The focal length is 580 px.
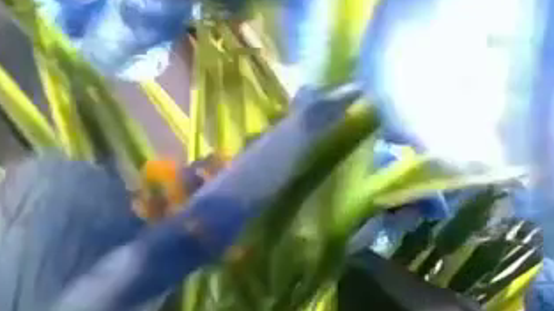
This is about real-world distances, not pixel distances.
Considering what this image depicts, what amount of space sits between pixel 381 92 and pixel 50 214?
50mm

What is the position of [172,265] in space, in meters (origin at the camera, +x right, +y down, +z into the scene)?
(-0.014, 0.015, 0.078)

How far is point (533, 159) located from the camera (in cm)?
7.9

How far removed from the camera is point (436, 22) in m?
0.08

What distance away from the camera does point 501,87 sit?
0.08 meters

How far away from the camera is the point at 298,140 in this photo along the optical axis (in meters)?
0.08

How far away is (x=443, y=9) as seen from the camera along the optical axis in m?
0.08

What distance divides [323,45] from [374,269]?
0.116 feet

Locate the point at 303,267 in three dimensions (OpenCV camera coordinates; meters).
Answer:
(0.004, 0.020, 0.101)

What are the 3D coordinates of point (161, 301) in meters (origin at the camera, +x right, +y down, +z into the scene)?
(-0.016, 0.020, 0.078)

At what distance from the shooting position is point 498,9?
2.94 inches

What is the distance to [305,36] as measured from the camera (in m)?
0.09

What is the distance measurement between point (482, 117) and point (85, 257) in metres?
0.06

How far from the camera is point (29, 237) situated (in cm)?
8.0

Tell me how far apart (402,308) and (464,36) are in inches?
1.43

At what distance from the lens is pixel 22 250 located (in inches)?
3.14
